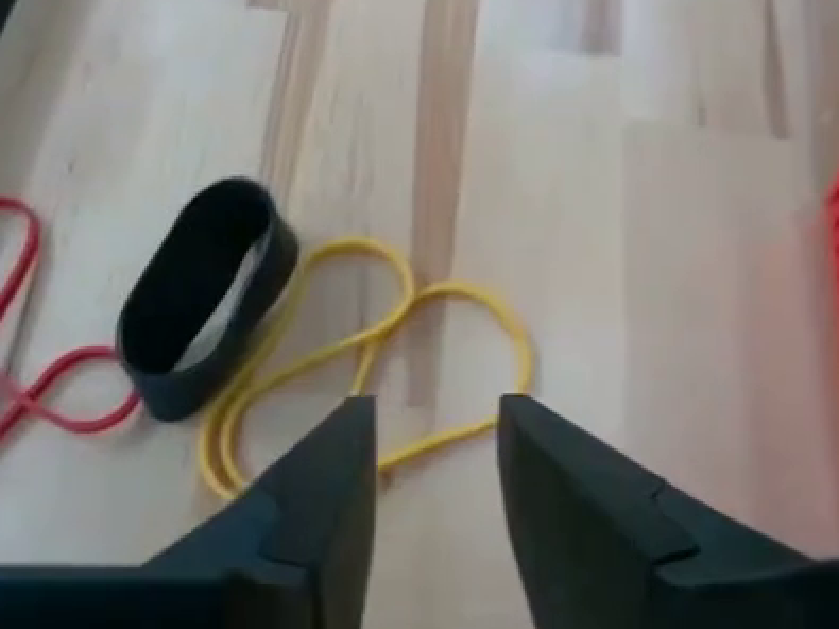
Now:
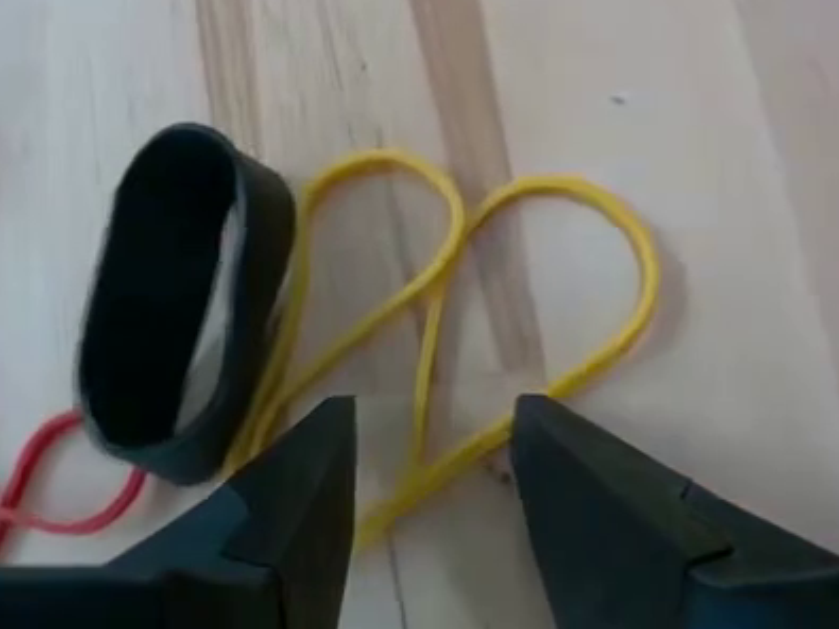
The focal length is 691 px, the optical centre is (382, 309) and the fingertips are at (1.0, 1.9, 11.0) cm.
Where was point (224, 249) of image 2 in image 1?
[241, 270]
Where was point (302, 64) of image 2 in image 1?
[330, 167]
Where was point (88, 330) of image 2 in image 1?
[132, 296]
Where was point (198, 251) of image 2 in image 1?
[225, 264]
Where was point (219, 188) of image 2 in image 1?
[252, 227]
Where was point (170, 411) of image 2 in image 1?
[174, 360]
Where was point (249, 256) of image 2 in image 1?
[257, 280]
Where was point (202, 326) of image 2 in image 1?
[210, 316]
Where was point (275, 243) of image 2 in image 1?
[276, 276]
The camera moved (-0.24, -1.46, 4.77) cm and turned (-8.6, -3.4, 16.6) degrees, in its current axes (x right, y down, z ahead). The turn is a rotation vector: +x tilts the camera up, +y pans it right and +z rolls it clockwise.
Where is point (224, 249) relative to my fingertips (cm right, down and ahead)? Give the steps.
Same point in image 1: (241, 270)
Lens distortion: small
With the camera's turn undone = (241, 270) rotated by (8.6, 3.4, -16.6) degrees = (261, 203)
Parallax in y = 203 - 249 = -46 px
Pixels from centre = 203 - 309 = -106 px
Depth = (focal length * move down - pixels from centre * move ahead) / parallax = (691 * (-1.46) - (-106) * 4.77) / (-46) = (-1008.86 - (-505.62)) / (-46) = -503.24 / (-46) = 10.9 cm
Right of the camera = (x - centre x) * depth / focal length = (224 - 382) * 10.9 / 691 = -2.5 cm
Down from the camera = (y - centre y) * depth / focal length = (249 - 309) * 10.9 / 691 = -0.9 cm
Offset = (right, down, depth) - fingertips = (-2.5, -0.9, 10.9) - (1.0, 1.9, 11.0) = (-3.5, -2.8, -0.1) cm
Between the fingers? no
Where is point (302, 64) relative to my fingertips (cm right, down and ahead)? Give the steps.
Same point in image 1: (330, 167)
Lens distortion: small
With the camera's turn undone = (330, 167) rotated by (8.6, 3.4, -16.6) degrees = (314, 73)
Parallax in x = 314 - 302 = 12 px
Pixels from centre = 314 - 382 = -68 px
Depth = (focal length * move right - pixels from centre * move ahead) / parallax = (691 * (-0.24) - (-68) * 4.77) / 12 = (-165.84 - (-324.36)) / 12 = 158.52 / 12 = 13.2 cm
Right of the camera = (x - centre x) * depth / focal length = (302 - 382) * 13.2 / 691 = -1.5 cm
Down from the camera = (y - centre y) * depth / focal length = (64 - 309) * 13.2 / 691 = -4.7 cm
Offset = (right, down, depth) - fingertips = (-1.5, -4.7, 13.2) - (1.0, 1.9, 11.0) = (-2.5, -6.6, 2.2) cm
Between the fingers? no
